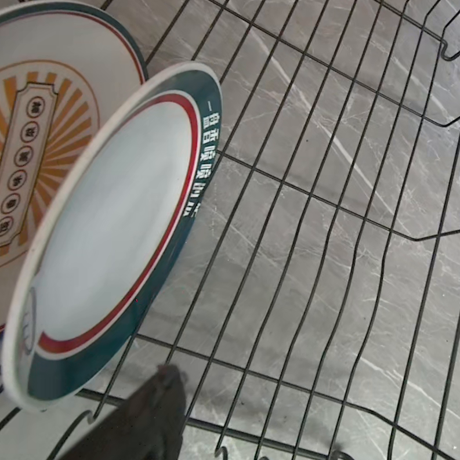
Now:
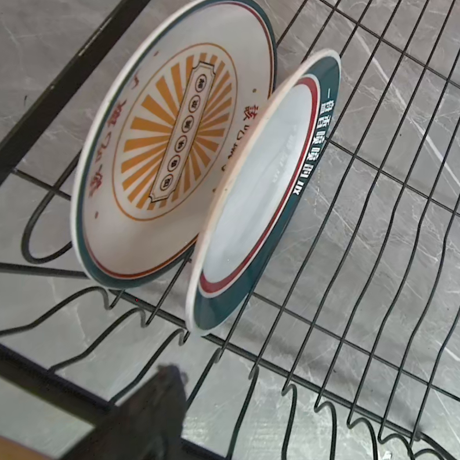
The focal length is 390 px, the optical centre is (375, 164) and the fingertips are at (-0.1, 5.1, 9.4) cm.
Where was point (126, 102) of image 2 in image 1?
out of view
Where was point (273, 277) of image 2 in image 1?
[165, 311]
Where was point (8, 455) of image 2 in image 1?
out of view
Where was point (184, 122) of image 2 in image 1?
[16, 155]
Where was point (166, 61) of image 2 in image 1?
out of view
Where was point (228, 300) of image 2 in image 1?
[91, 355]
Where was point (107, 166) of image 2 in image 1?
out of view
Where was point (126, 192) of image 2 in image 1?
out of view
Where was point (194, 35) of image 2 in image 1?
[8, 53]
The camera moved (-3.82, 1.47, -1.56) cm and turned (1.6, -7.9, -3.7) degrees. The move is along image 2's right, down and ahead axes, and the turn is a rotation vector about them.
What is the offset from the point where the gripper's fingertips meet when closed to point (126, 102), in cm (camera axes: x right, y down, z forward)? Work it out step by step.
In image 1: out of view, so can't triangulate
Depth ~ 18.6 cm
Right of the camera ~ -11.9 cm
Down from the camera ~ -2.8 cm
Offset = (right, down, depth) - fingertips = (-11.9, -2.8, 18.6) - (-0.1, 5.1, 9.4) = (-11.8, -7.9, 9.2) cm
Would closing now pinch that exact spot? no
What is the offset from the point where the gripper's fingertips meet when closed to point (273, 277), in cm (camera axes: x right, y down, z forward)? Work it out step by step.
In image 1: (165, 311)
Lens distortion: small
With the camera's turn undone = (165, 311) rotated by (-1.6, 7.9, 3.7) degrees = (220, 302)
Parallax in x = 220 - 273 = -53 px
Pixels from centre = 220 - 375 = -155 px
Depth = (focal length * move right - pixels from centre * move ahead) / parallax = (390 * (-3.82) - (-155) * (-1.56)) / (-53) = (-1489.8 - 241.8) / (-53) = -1731.6 / (-53) = 32.7 cm
Right of the camera ~ -8.5 cm
Down from the camera ~ 8.9 cm
Offset = (right, down, depth) - fingertips = (-8.5, 8.9, 32.7) - (-0.1, 5.1, 9.4) = (-8.4, 3.8, 23.3) cm
Would closing now pinch that exact spot? no
